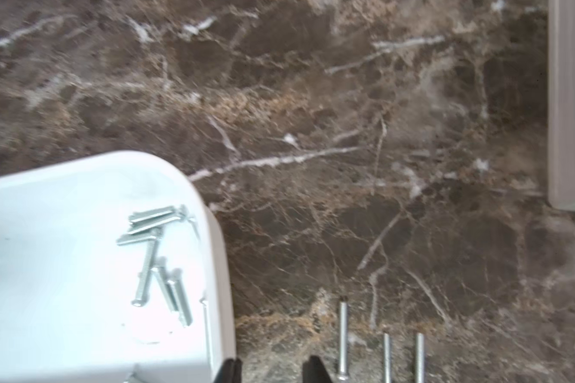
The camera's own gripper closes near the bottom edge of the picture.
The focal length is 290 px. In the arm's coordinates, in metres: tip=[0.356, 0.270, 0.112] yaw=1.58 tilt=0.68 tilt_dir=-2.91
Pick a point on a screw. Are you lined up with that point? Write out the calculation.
Screw: pixel (343, 375)
Where the gripper would land if lowered straight down: (295, 325)
Offset right in the image ≈ 0.031 m
Offset up in the image ≈ -0.027 m
Image right, in the arm's axes = (cos(yaw), sin(yaw)) = (cos(1.58), sin(1.58)) = (-0.009, 1.000)
Image up, in the arm's axes = (-sin(yaw), cos(yaw)) = (-1.000, -0.009)
Move = offset right · image right + offset up · image up = 0.031 · (-0.009, 1.000) + (-0.027) · (-1.000, -0.009) = (0.027, 0.031) m
Target = tip + move = (0.356, 0.270) + (0.027, 0.031) = (0.383, 0.301) m
Length of the move = √(0.027² + 0.031²) = 0.041 m
Lined up (within 0.02 m)? 0.041 ≥ 0.02, so no
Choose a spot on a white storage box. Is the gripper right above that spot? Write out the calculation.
White storage box: pixel (4, 337)
Where the gripper would land if lowered straight down: (295, 325)
Offset right in the image ≈ -0.220 m
Offset up in the image ≈ -0.016 m
Image right, in the arm's axes = (cos(yaw), sin(yaw)) = (cos(1.58), sin(1.58)) = (-0.009, 1.000)
Image up, in the arm's axes = (-sin(yaw), cos(yaw)) = (-1.000, -0.009)
Move = offset right · image right + offset up · image up = -0.220 · (-0.009, 1.000) + (-0.016) · (-1.000, -0.009) = (0.018, -0.220) m
Target = tip + move = (0.356, 0.270) + (0.018, -0.220) = (0.374, 0.050) m
Length of the move = √(0.018² + (-0.220)²) = 0.221 m
Lined up (within 0.02 m)? 0.221 ≥ 0.02, so no
